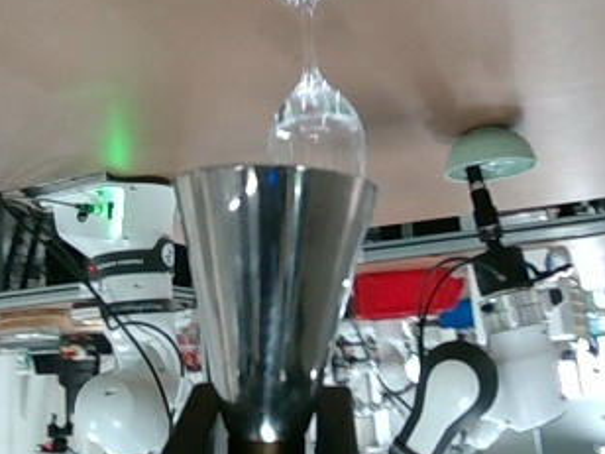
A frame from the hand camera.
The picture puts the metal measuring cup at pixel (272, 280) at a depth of one hundred thirty-six millimetres.
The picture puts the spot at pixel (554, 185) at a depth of one thousand five hundred sixty-four millimetres.
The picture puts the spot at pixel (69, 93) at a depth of eight hundred thirty millimetres.
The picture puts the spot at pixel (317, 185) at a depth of one hundred thirty-six millimetres.
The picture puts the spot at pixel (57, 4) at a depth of six hundred twenty-nine millimetres.
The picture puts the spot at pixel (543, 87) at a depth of nine hundred thirty-seven millimetres.
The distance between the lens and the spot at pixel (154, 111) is nine hundred twelve millimetres.
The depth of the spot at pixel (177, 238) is one thousand two hundred sixty millimetres.
